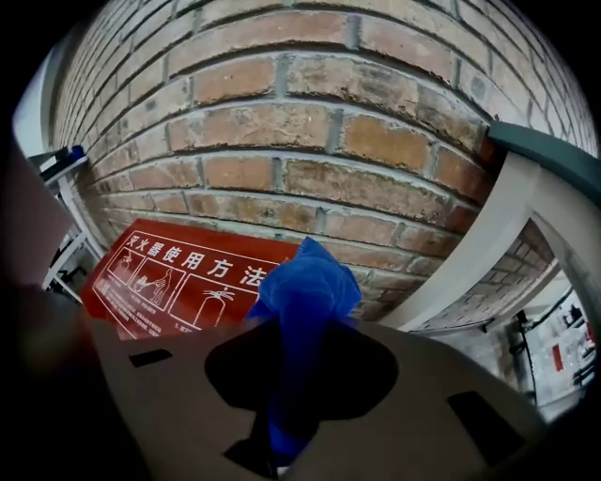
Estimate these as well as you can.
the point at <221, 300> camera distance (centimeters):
11.5
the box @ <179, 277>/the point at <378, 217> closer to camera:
box @ <179, 277>
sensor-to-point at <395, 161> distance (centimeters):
13.7
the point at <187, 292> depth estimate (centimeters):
11.3
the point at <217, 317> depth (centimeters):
10.4
